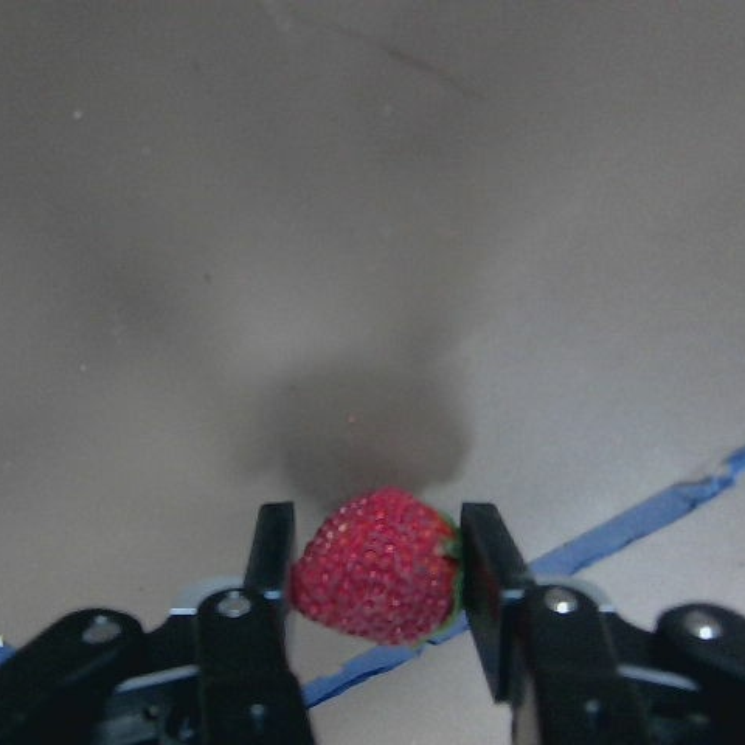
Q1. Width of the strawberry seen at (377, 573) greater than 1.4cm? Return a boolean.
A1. true

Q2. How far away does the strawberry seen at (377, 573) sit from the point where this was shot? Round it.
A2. 14cm

